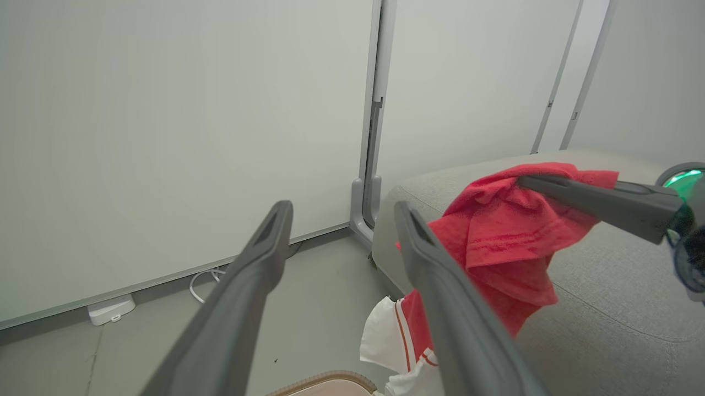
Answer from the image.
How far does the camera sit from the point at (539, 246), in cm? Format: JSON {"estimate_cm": 15.6}
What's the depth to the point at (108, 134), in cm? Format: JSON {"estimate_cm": 49.6}
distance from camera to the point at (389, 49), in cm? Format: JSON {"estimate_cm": 75.3}
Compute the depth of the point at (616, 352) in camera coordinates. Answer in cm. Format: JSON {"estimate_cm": 28.9}
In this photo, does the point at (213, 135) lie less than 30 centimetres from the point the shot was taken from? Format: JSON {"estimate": false}
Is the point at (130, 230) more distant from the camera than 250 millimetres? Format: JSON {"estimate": true}
